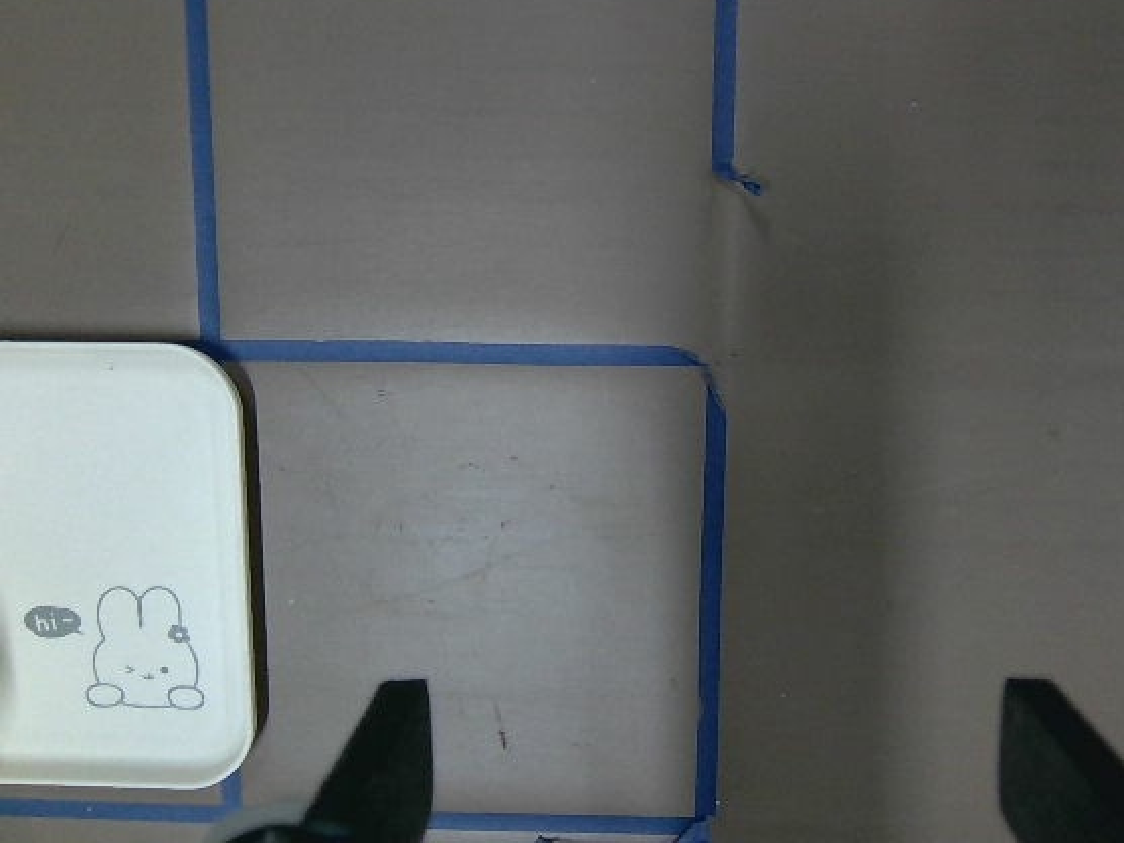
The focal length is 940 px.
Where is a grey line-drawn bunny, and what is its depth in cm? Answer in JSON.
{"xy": [146, 662], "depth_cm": 46.7}
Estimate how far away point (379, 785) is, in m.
0.116
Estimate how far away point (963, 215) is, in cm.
43.2
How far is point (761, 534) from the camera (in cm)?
45.4
